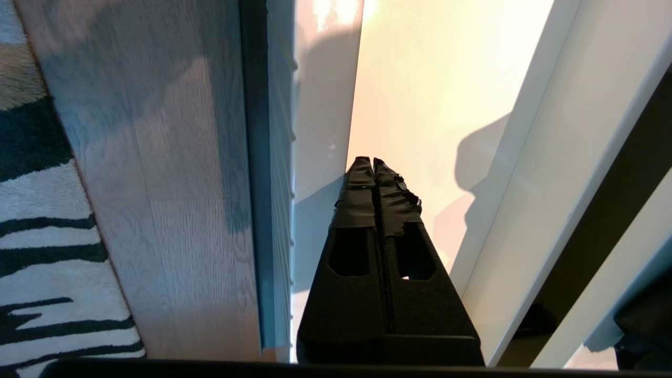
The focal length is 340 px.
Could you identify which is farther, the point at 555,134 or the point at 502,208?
the point at 502,208

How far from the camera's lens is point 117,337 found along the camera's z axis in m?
0.673

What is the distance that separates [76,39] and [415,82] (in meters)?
0.425

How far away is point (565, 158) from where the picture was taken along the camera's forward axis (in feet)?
0.814

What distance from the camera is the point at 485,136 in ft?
0.884

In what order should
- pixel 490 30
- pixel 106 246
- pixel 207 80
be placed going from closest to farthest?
1. pixel 490 30
2. pixel 207 80
3. pixel 106 246

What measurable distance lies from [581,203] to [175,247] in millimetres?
599

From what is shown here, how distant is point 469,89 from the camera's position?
0.798 ft

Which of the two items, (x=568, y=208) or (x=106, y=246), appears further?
(x=106, y=246)

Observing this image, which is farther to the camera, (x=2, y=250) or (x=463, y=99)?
(x=2, y=250)

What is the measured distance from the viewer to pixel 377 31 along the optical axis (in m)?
0.202

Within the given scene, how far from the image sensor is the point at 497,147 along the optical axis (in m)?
0.278

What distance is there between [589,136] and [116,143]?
55.3 cm

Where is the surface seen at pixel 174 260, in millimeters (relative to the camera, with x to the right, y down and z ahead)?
(-302, 129, 618)

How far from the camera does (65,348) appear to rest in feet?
2.140

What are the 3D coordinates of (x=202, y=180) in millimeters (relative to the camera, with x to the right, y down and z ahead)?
(-220, -16, 547)

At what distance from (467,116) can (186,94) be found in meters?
0.386

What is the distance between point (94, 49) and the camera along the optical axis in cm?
41.6

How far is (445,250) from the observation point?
0.332 metres

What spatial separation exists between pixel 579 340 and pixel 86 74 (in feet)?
1.915

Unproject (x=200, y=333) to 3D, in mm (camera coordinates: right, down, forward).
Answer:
(-305, 316, 742)

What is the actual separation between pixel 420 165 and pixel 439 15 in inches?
4.25

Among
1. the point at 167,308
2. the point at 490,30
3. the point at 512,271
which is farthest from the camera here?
the point at 167,308
